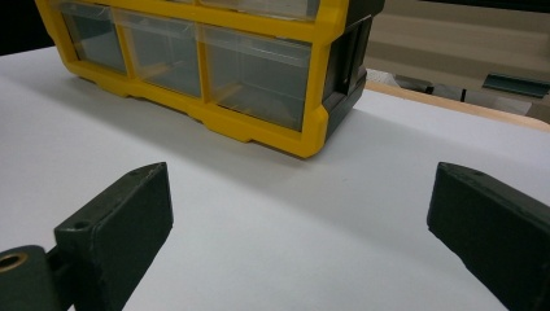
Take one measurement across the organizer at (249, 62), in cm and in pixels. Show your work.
Physical span ≈ 36.4 cm
Edge pixels: (86, 78), (365, 78)
Span in pixels = 365 − 86 = 279 px
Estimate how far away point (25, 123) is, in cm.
30.3
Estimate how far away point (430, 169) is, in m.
0.269
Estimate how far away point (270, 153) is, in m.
0.278
